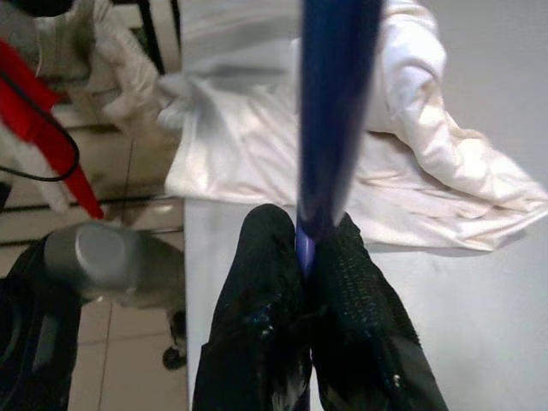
How far does the point at (72, 297) sit from the point at (456, 270) in metres? Digits only.
Answer:
0.388
How far does the point at (187, 312) sit from the point at (507, 263) in metres? Digits only.
Answer:
0.257
How far does the point at (179, 168) sit from the point at (164, 284) in metres? Digits only.
Answer:
0.234
Find the depth of the point at (507, 263). I need it in metres. Digits only.
Answer:
0.284
The point at (72, 297) or the point at (187, 312): which one is nearer the camera?
Answer:
point at (187, 312)
camera to the point at (179, 168) distance pls
I need it in metres. Digits only.
Answer:
0.325
I need to know which of the point at (456, 270) and the point at (164, 284) is farther from the camera.
Answer:
point at (164, 284)
